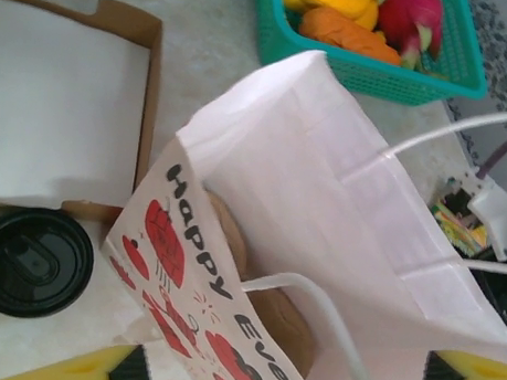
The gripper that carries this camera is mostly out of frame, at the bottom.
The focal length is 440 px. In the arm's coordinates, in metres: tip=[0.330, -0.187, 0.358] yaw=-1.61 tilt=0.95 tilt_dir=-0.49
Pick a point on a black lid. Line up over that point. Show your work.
Black lid: at (31, 259)
Going straight down, the gripper lands at: (80, 372)
Offset right in the image ≈ -0.053 m
Offset up in the image ≈ 0.088 m
Image right, in the arm's axes = (cos(yaw), sin(yaw)) = (cos(-1.61), sin(-1.61)) = (-0.039, -0.999)
Image up, in the arm's axes = (-sin(yaw), cos(yaw)) = (0.999, -0.039)
Move = offset right · image right + offset up · image up = -0.053 · (-0.039, -0.999) + 0.088 · (0.999, -0.039) = (0.090, 0.050) m
Goal = tip + move = (0.330, -0.187) + (0.090, 0.050) = (0.420, -0.137) m
Length of the move = √(0.090² + 0.050²) = 0.103 m
Lined up already (within 0.02 m)? 0.103 ≥ 0.02, so no
